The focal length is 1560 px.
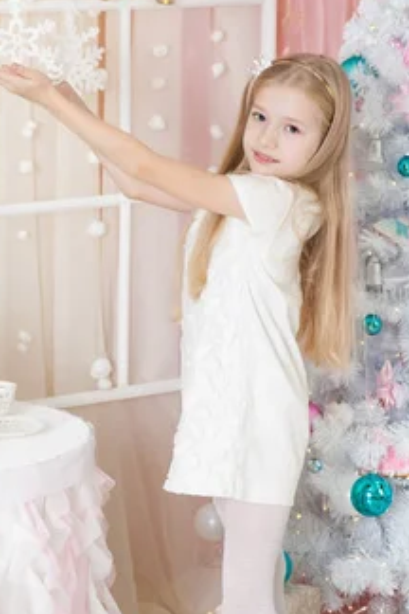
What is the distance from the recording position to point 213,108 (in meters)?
3.46

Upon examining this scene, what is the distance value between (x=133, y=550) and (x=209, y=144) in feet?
3.04

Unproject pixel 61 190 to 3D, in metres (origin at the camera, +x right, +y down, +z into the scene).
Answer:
(-0.30, -0.24, 3.26)

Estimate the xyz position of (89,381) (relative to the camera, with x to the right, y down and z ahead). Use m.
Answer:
(-0.25, 0.16, 3.36)

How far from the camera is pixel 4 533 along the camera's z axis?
2464 mm

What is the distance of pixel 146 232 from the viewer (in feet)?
11.1

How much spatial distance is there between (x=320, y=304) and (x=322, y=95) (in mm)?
373

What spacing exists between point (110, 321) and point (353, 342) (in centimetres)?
70

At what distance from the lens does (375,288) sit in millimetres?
3145

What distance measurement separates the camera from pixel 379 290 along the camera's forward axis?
314cm

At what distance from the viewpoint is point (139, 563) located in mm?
3547

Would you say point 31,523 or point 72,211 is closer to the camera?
point 31,523

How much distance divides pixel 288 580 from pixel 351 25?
3.73 ft

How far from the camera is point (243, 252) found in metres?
2.72

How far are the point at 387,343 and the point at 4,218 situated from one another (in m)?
0.82

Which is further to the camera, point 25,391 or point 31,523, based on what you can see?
point 25,391

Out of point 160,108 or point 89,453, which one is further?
point 160,108

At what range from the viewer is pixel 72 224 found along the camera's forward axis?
10.8 ft

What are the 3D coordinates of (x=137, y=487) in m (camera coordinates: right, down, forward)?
(-0.15, 0.40, 3.50)

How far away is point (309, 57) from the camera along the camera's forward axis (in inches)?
109

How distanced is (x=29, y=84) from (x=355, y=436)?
1000 millimetres
